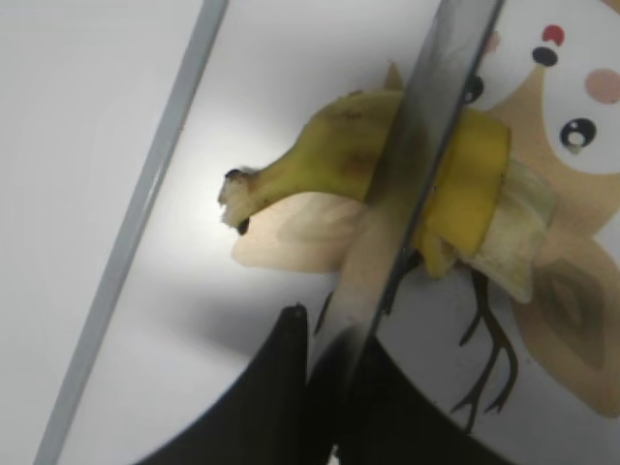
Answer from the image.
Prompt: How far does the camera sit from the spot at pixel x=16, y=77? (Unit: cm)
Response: The camera is separated from the spot at pixel x=16, y=77 by 16.9 centimeters.

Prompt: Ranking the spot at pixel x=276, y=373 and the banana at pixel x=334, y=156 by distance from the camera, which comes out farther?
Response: Looking at the spot at pixel x=276, y=373 and the banana at pixel x=334, y=156, the one further back is the banana at pixel x=334, y=156.

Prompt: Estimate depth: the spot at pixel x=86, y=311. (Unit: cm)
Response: In camera coordinates, the spot at pixel x=86, y=311 has a depth of 17.5 centimeters.

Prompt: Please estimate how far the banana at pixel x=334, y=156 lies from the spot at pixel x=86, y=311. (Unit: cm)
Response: The distance from the banana at pixel x=334, y=156 to the spot at pixel x=86, y=311 is 11.0 centimeters.

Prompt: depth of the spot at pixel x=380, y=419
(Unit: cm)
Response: The distance between the camera and the spot at pixel x=380, y=419 comes out to 7.2 centimeters.

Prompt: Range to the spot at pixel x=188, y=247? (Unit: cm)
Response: The z-distance from the camera to the spot at pixel x=188, y=247 is 16.9 centimeters.

